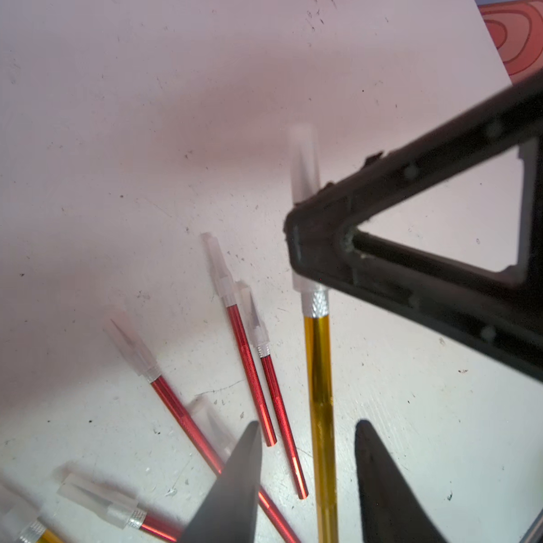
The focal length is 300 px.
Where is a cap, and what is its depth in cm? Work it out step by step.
Location: (103, 500)
Edges: (63, 481), (142, 521)
Apparent size = √((142 − 63)² + (521 − 481)²) = 89 px
Physical size ≈ 4.8 cm
Distance from the camera = focal length × physical size ÷ apparent size = 300 × 4.8 ÷ 89 = 16.2 cm
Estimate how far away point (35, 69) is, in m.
0.202
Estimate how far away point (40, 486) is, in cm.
16.1
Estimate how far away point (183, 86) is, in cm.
24.2
